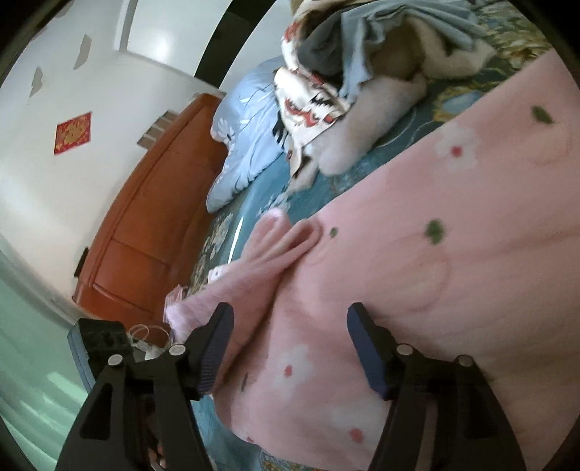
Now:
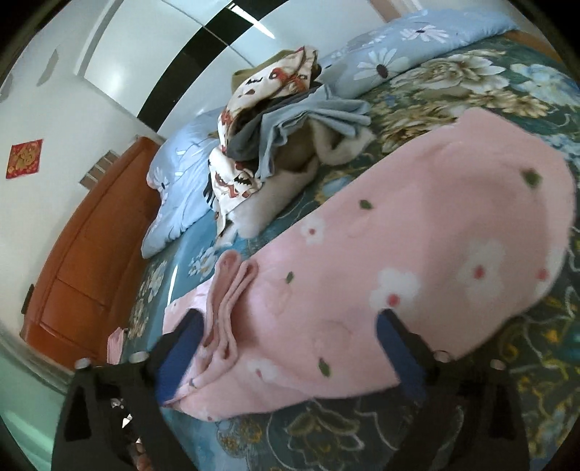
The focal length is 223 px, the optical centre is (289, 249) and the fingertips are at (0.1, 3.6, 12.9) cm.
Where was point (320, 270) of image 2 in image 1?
[496, 217]
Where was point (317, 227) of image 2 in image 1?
[464, 144]
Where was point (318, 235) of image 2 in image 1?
[467, 159]
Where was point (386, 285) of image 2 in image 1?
out of view
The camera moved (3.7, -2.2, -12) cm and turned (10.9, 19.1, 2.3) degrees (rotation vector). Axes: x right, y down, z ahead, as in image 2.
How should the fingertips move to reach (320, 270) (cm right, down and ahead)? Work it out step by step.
Match in image 1: (496, 217)
Lens distortion: too large to triangulate
Depth by eye ≈ 21.0 cm
Right of the camera = (x − centre x) × depth / focal length = (320 − 289) × 21.0 / 223 = 2.9 cm
Down from the camera = (y − centre y) × depth / focal length = (270 − 249) × 21.0 / 223 = 2.0 cm
Offset = (right, down, depth) − fingertips = (2.9, 2.0, 21.0) − (0.1, 3.6, 12.9) = (2.8, -1.6, 8.1) cm
Would closing now pinch that exact spot? no
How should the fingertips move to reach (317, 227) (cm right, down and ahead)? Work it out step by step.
Match in image 1: (464, 144)
Lens distortion: too large to triangulate
Depth by eye ≈ 25.0 cm
Right of the camera = (x − centre x) × depth / focal length = (317 − 289) × 25.0 / 223 = 3.1 cm
Down from the camera = (y − centre y) × depth / focal length = (227 − 249) × 25.0 / 223 = -2.5 cm
Offset = (right, down, depth) − fingertips = (3.1, -2.5, 25.0) − (0.1, 3.6, 12.9) = (3.0, -6.1, 12.1) cm
Would closing now pinch that exact spot? no
